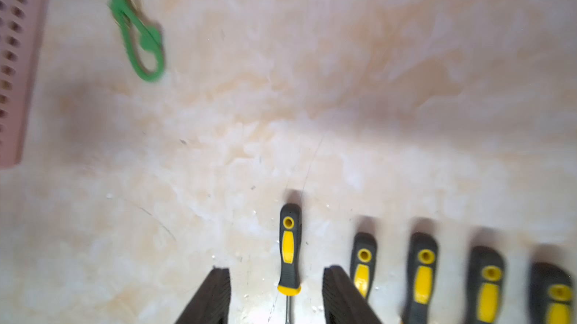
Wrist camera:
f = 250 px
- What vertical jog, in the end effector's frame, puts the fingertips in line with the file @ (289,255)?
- It's 57mm down.
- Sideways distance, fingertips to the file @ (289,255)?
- 12mm to the right, roughly.
